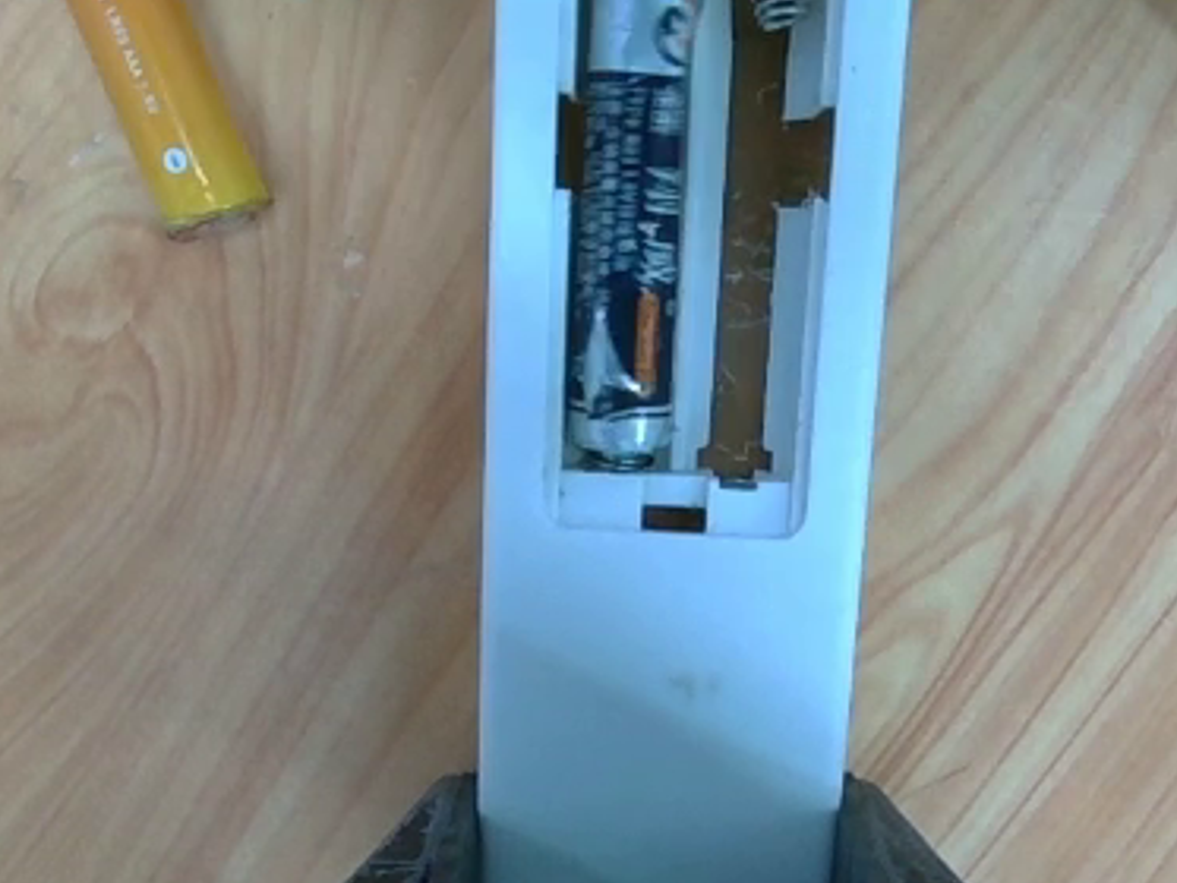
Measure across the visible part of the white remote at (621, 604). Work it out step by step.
True size ≈ 3.4 cm
Endpoints: (480, 600), (856, 611)
Size in the image = √((856 − 480)² + (611 − 600)²) = 376 px
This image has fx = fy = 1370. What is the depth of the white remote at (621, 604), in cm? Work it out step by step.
Distance from the camera = focal length × true size ÷ size in the image = 1370 × 3.4 ÷ 376 = 12.4 cm
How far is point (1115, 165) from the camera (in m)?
0.14
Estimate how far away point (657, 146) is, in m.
0.12
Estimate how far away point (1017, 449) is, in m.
0.14
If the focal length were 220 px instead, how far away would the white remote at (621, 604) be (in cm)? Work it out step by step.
Distance from the camera = focal length × true size ÷ size in the image = 220 × 3.4 ÷ 376 = 2.0 cm
